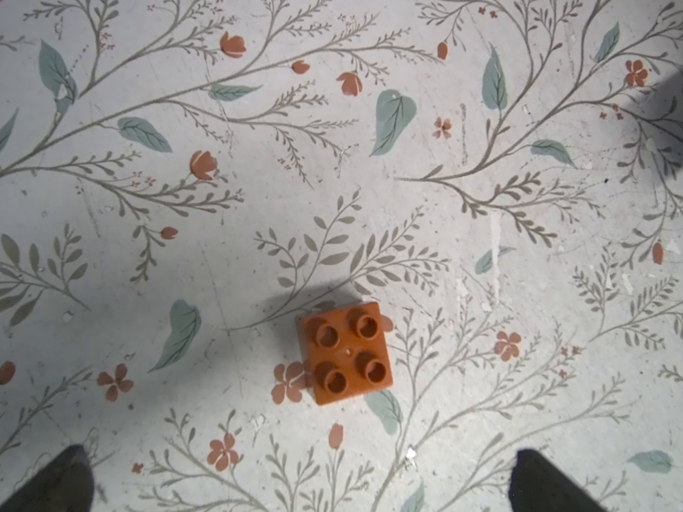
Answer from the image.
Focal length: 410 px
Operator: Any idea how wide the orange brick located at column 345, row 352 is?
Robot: Approximately 34mm.
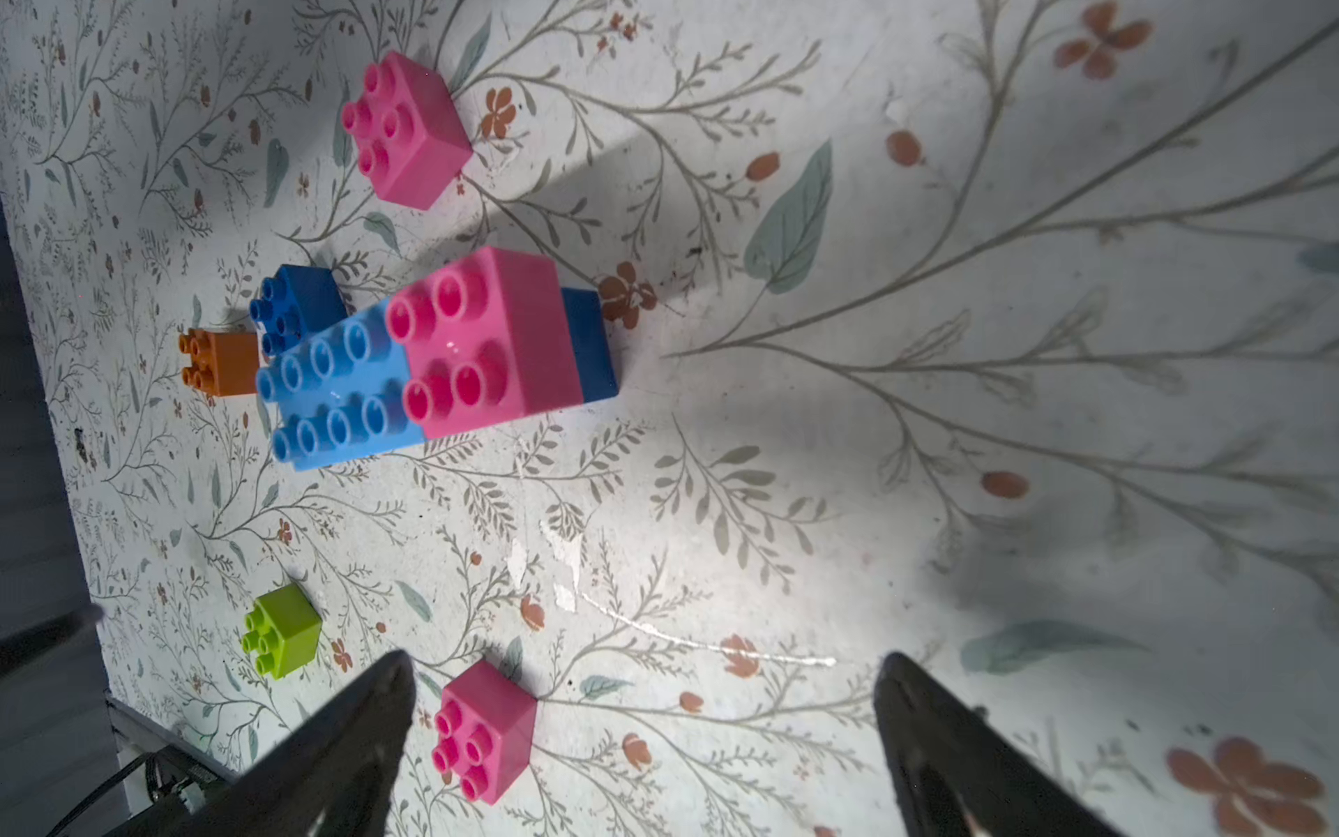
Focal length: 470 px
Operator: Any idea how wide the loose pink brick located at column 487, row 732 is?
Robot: Approximately 42mm.
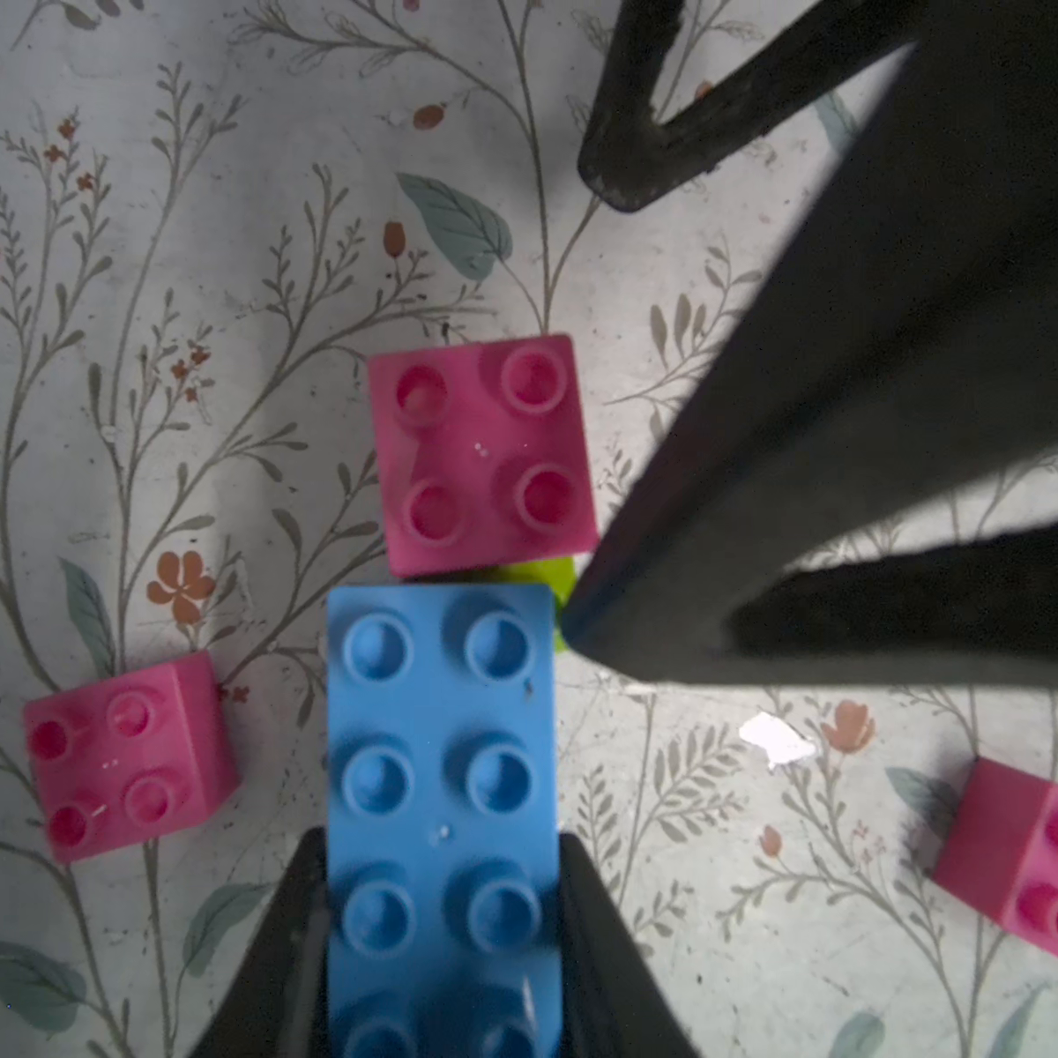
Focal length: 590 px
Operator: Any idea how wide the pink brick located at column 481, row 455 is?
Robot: Approximately 31mm.
